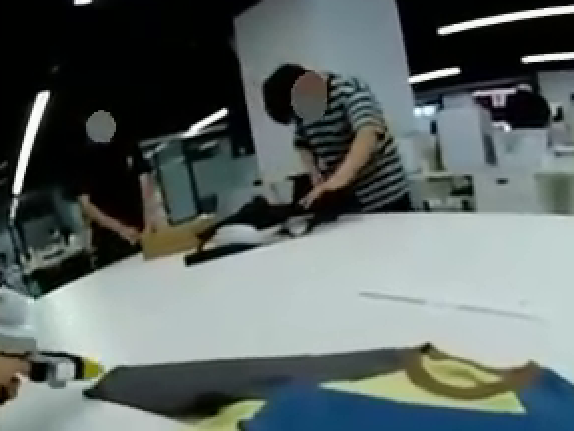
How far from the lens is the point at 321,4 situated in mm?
2999

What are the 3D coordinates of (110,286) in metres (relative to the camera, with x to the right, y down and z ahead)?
(-0.603, 0.202, 1.337)

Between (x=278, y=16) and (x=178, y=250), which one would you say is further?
(x=278, y=16)

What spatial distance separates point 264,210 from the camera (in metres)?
1.385

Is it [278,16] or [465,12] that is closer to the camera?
[278,16]

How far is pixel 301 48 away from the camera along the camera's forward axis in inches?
122.82

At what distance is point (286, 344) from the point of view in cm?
53.1

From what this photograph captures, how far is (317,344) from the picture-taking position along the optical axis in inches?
19.97

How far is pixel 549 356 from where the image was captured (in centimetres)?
34.0

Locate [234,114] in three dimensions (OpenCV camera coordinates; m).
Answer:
(-0.507, -0.947, 3.857)

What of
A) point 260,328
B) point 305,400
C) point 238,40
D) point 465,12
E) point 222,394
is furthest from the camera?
point 465,12

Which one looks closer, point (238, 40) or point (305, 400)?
point (305, 400)

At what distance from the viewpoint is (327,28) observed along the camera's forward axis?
303.8 cm

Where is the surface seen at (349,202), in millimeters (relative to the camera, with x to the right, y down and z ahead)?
(222, -48, 1515)

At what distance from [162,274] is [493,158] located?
2053mm

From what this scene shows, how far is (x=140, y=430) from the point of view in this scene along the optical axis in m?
0.399

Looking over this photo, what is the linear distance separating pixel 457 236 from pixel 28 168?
5.144 metres

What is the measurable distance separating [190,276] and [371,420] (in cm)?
87.0

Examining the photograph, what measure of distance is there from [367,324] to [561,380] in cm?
27.6

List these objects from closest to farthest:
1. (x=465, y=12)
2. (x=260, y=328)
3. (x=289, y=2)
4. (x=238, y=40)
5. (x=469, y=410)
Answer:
(x=469, y=410)
(x=260, y=328)
(x=289, y=2)
(x=238, y=40)
(x=465, y=12)

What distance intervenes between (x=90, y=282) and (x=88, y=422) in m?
1.279

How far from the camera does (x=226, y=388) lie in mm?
433

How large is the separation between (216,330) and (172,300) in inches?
11.93
